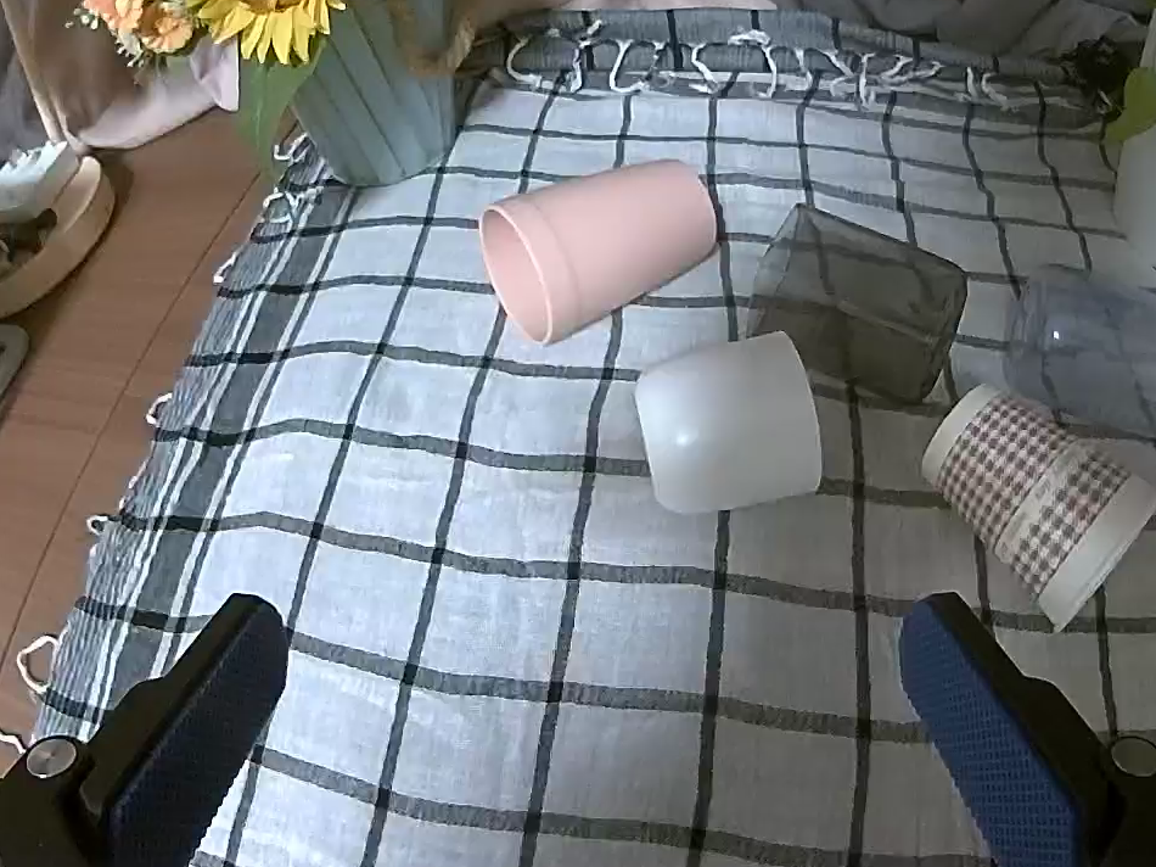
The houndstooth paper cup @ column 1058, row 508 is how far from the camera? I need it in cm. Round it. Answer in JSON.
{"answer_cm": 24}
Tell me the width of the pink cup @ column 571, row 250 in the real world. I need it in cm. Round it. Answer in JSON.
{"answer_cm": 7}
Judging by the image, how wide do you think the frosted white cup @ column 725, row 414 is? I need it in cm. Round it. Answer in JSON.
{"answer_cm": 7}
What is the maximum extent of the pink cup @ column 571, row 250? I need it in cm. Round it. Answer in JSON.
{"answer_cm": 12}
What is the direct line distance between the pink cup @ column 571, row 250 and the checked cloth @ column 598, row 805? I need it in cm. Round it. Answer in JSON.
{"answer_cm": 23}
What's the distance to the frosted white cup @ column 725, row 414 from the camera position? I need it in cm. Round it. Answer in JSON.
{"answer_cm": 28}
